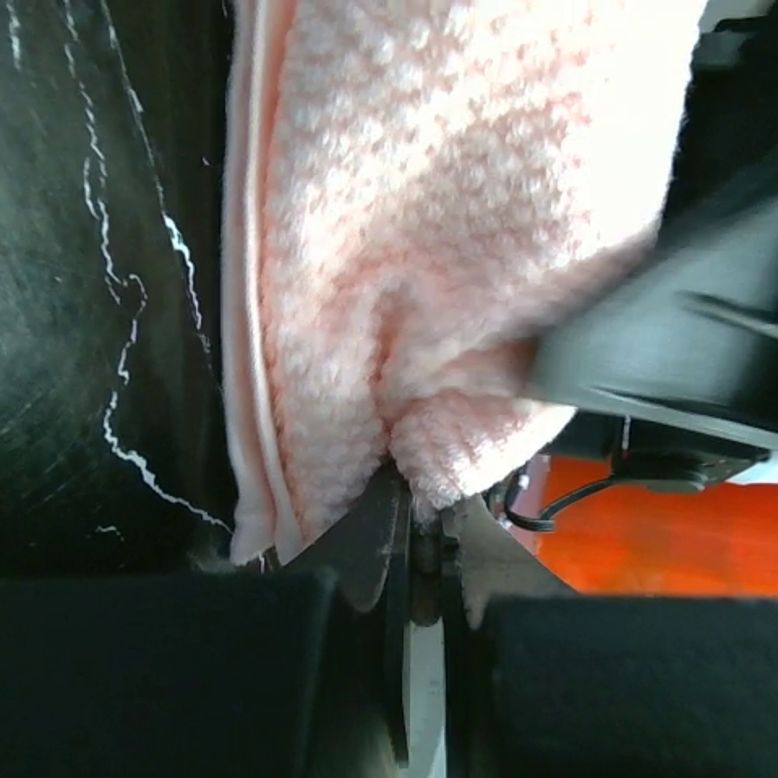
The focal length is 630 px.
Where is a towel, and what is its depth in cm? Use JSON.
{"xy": [451, 166], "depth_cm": 10.7}
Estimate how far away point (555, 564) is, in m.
0.82
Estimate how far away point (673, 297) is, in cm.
11.8
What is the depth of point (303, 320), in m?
0.12
